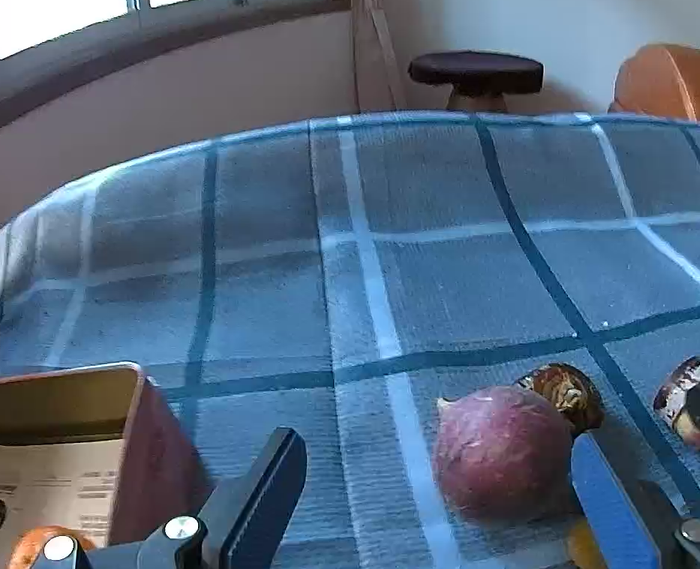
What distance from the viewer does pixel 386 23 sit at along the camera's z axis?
2.144 metres

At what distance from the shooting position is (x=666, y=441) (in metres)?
0.157

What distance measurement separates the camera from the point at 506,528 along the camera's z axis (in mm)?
142

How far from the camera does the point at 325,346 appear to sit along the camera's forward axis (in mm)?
235

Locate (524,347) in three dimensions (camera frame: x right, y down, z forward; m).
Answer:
(0.086, 0.031, 0.217)

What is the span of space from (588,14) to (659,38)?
0.390 m

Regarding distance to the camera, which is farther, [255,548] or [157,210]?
[157,210]

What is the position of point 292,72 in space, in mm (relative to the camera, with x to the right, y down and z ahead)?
(-270, -892, 1806)

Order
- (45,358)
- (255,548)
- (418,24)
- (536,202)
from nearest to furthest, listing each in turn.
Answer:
(255,548) < (45,358) < (536,202) < (418,24)

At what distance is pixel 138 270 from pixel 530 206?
27.9 cm

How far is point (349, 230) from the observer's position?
0.300 m

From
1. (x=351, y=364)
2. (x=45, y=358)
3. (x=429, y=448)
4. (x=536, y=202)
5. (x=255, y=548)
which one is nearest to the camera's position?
(x=255, y=548)

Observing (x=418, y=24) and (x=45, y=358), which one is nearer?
(x=45, y=358)

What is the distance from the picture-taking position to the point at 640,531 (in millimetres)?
63

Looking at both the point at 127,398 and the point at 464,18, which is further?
the point at 464,18

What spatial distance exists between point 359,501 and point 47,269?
0.296m

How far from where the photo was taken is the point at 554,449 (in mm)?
125

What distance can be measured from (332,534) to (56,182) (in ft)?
3.791

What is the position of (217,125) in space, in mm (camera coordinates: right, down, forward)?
(-473, -542, 1485)

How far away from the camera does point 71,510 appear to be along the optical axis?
16.5cm

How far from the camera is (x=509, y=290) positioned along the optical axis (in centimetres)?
25.3

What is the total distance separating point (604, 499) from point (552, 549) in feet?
0.230

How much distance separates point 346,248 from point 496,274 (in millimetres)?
93
